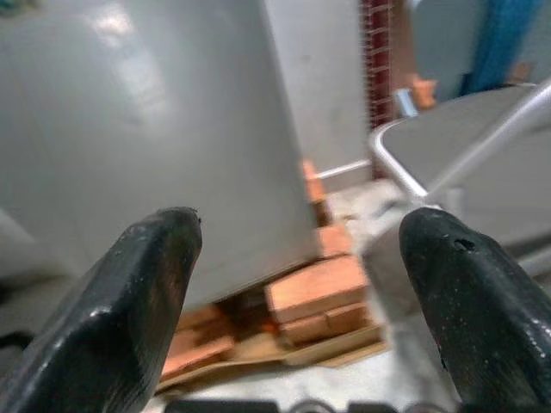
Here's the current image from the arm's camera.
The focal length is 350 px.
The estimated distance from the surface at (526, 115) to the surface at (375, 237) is 713 mm.
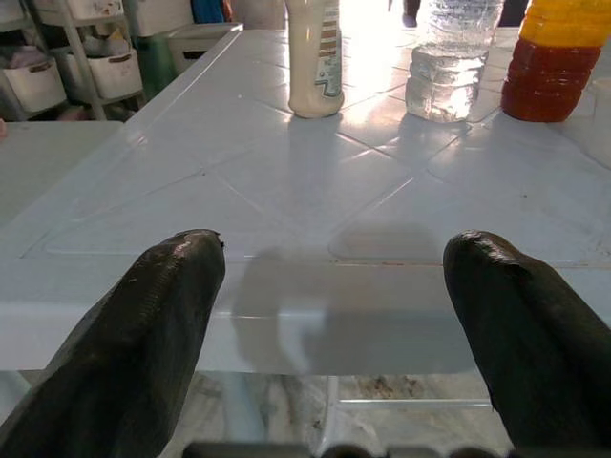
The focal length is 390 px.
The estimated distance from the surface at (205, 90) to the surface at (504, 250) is 406 mm.
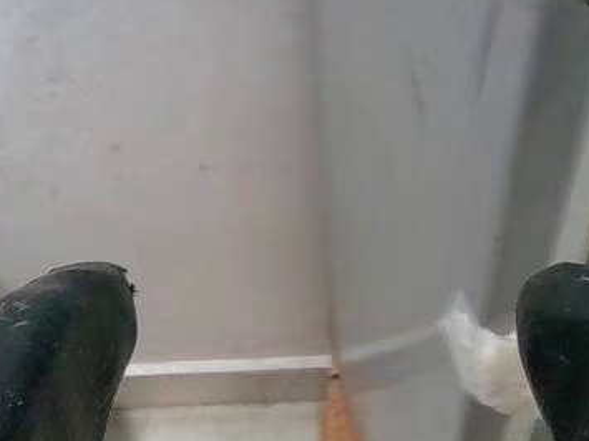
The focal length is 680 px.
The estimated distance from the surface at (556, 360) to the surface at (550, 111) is 99 mm.
